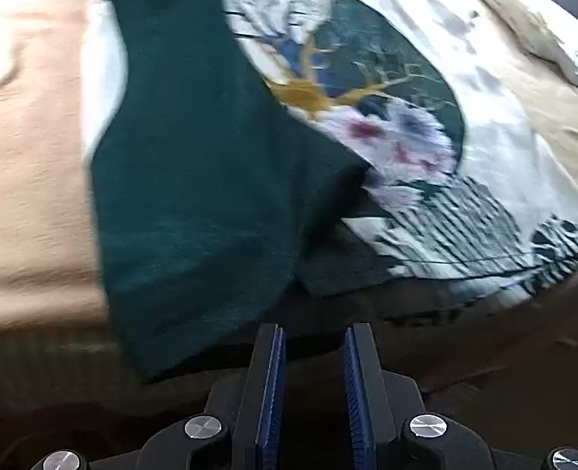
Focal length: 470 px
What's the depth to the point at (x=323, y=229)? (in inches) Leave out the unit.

8.9

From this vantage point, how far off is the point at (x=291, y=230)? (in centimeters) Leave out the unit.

21.3

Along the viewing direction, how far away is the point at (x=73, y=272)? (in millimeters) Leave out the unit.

173

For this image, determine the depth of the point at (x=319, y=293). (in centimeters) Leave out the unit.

20.4

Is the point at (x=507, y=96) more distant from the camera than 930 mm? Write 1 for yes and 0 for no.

0

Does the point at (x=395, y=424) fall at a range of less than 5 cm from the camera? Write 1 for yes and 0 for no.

0

